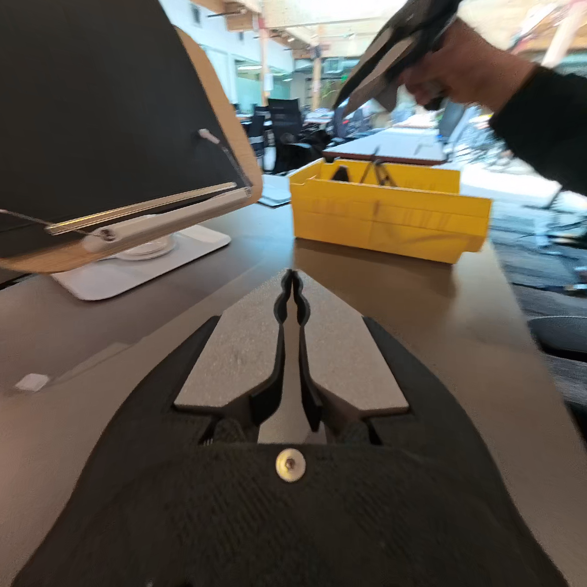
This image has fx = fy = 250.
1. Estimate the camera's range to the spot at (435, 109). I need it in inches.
14.0 in
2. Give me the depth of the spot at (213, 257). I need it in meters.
0.380 m
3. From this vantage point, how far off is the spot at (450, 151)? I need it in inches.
144.1 in
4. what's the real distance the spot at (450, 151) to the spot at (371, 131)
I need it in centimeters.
135.7 cm
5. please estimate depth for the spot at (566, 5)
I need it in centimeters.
411.9 cm
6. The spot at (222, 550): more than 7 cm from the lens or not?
No
